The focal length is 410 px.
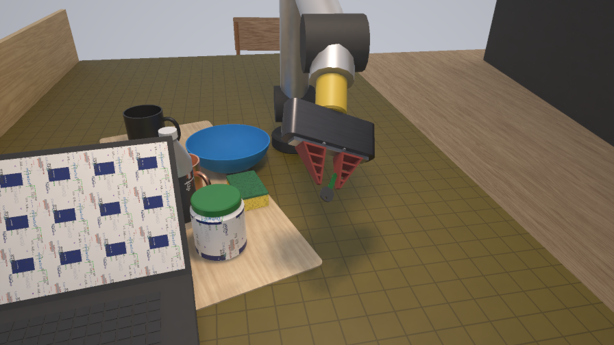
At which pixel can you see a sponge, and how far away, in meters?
(249, 189), 0.822 meters

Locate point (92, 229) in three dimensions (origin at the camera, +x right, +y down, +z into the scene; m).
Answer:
(-0.319, 0.085, 0.614)

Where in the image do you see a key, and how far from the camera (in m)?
(328, 189), 0.570 m

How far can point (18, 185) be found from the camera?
1.942ft

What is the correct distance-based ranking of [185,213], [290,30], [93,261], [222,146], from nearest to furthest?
[93,261]
[185,213]
[290,30]
[222,146]

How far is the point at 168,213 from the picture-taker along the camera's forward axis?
0.64 meters

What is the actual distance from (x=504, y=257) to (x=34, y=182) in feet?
2.49

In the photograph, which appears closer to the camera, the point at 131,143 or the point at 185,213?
the point at 131,143

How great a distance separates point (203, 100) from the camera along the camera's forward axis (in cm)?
136.0

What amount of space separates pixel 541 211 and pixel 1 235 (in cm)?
249.6

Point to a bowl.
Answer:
[229,147]

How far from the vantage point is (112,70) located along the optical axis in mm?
1650

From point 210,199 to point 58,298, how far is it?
25.6 centimetres

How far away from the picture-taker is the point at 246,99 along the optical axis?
4.519 ft

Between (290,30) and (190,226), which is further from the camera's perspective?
(290,30)

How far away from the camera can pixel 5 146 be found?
1052 mm

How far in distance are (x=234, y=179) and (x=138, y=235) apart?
0.860 ft

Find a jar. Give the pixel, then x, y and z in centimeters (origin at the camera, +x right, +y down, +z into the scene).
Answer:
(218, 222), at (-13.8, 7.8, 64.5)

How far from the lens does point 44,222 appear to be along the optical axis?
59.8 centimetres

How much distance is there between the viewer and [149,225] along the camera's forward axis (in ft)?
2.08

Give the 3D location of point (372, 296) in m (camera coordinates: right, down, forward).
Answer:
(0.100, 0.190, 0.631)
